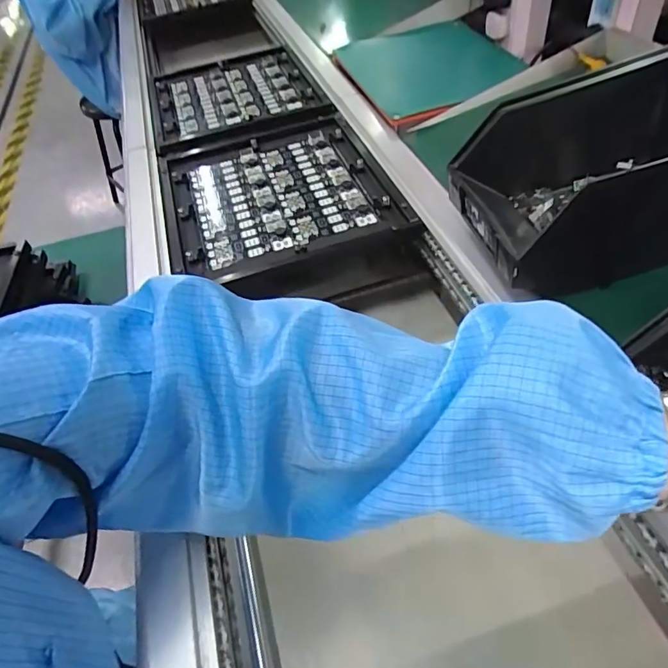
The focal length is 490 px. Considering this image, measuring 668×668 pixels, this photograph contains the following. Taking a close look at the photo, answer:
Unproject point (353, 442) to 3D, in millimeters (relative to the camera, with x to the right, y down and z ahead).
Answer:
(10, 55, 250)

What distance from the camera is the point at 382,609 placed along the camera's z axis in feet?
1.31

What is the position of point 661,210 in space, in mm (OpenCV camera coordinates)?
(258, -97, 388)

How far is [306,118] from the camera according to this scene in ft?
2.52

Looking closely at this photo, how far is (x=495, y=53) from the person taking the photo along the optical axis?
2.773 feet

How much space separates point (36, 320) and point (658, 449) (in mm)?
300

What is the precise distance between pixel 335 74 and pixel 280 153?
0.875 ft

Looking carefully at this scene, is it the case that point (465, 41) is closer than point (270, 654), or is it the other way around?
point (270, 654)

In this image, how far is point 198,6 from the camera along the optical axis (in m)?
1.33

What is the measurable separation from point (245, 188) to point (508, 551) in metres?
0.51

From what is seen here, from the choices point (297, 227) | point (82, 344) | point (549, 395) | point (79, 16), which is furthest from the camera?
point (79, 16)

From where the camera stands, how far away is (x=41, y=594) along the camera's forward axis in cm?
23.2

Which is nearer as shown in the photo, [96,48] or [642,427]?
[642,427]

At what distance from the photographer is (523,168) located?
21.05 inches

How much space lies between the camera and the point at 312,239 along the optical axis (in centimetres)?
56.1

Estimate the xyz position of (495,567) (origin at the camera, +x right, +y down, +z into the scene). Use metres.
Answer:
(0.131, 0.189, 0.399)

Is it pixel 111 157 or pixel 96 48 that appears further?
pixel 111 157

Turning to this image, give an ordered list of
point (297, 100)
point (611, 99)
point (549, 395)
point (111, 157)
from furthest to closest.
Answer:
point (111, 157) > point (297, 100) > point (611, 99) > point (549, 395)

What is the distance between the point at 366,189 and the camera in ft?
2.01

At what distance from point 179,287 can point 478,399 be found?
16.3cm

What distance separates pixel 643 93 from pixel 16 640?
2.019 feet

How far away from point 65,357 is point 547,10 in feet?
3.25

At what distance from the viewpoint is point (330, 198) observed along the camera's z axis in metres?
0.61
